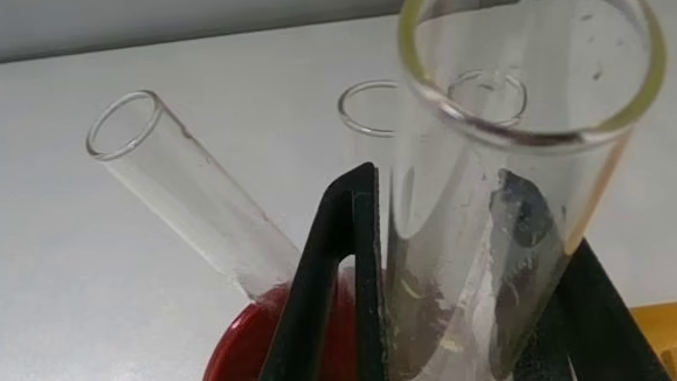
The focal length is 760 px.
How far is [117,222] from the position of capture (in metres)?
0.33

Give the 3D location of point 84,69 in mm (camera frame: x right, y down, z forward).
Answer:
(-119, -57, 363)

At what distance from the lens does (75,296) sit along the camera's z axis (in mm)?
317

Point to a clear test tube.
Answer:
[497,151]

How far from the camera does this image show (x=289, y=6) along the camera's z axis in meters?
0.36

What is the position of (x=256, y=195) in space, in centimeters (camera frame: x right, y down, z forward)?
(-3.4, 0.3, 32.5)

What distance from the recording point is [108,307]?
0.31m

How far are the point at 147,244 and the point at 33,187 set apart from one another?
6.1cm

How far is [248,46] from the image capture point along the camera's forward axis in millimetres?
356

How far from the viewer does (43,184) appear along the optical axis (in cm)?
34.0

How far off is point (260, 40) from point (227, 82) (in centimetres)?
2.6

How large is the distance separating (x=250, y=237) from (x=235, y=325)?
0.03 meters

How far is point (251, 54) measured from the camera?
1.163ft

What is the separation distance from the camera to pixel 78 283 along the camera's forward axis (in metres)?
0.32

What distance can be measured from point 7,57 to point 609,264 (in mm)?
293
